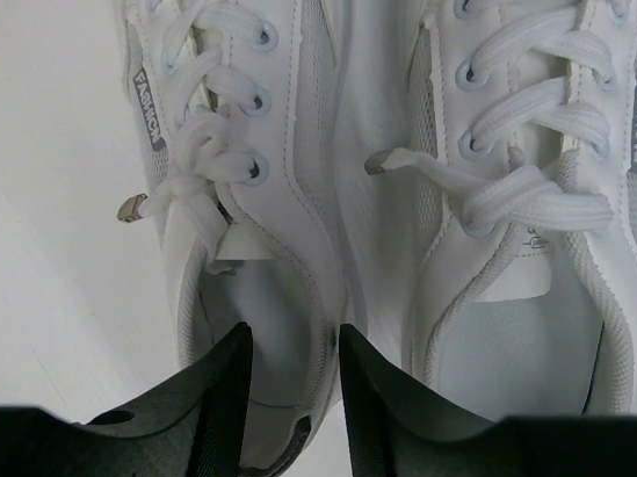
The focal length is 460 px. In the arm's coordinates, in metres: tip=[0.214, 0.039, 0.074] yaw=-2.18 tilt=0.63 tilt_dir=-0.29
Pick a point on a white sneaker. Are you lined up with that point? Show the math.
White sneaker: pixel (540, 99)
Where the gripper would land if it went straight down: (316, 296)
Offset right in the picture ≈ 0.065 m
Offset up in the picture ≈ 0.071 m
Picture right, in the arm's axes = (cos(yaw), sin(yaw)) = (cos(-2.18), sin(-2.18)) = (-0.572, -0.820)
Picture up, in the arm's axes = (-sin(yaw), cos(yaw)) = (0.820, -0.572)
Move = offset right * picture right + offset up * picture up = 0.065 * (-0.572, -0.820) + 0.071 * (0.820, -0.572) = (0.021, -0.094) m
Goal = tip + move = (0.214, 0.039) + (0.021, -0.094) = (0.235, -0.055) m
Distance to move = sqrt(0.021^2 + (-0.094)^2) = 0.096 m
Lined up (within 0.02 m)? 0.096 >= 0.02, so no
